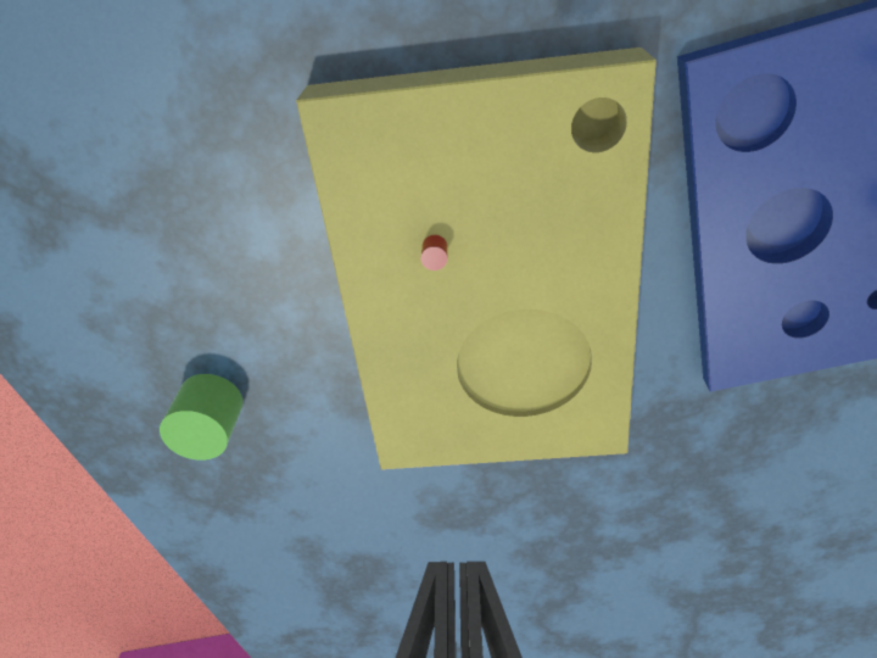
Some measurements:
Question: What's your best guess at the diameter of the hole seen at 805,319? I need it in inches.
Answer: 0.6 in

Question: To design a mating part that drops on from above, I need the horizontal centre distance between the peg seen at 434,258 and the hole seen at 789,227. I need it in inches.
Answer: 4.3 in

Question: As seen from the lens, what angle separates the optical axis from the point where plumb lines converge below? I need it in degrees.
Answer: 34°

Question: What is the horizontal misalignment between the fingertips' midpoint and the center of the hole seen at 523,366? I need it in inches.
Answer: 2.0 in

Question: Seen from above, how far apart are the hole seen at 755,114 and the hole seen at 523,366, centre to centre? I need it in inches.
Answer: 4.1 in

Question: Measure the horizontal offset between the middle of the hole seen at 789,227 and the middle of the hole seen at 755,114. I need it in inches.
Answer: 1.6 in

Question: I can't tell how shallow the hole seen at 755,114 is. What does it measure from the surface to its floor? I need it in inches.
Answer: 0.2 in

